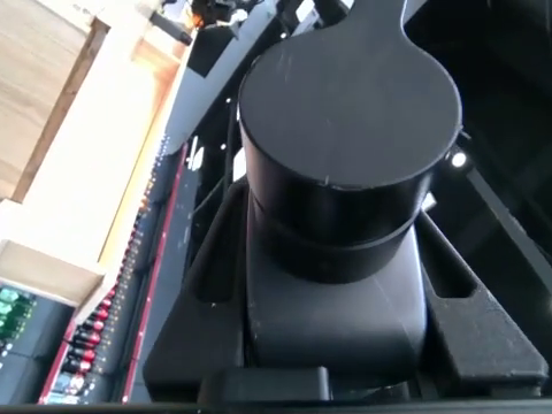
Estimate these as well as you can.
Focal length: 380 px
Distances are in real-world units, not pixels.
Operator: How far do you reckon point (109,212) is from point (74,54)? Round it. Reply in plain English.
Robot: Around 0.46 metres.
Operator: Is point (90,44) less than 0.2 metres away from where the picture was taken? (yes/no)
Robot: No.
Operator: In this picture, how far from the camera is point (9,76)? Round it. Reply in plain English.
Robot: About 0.43 metres from the camera.
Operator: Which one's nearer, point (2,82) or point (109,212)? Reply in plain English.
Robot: The closer one is point (2,82).
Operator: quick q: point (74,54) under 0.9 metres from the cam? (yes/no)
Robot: Yes.
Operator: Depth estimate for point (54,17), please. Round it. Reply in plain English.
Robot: Roughly 0.40 metres from the viewpoint.
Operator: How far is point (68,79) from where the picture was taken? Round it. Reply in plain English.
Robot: 0.44 metres, roughly.
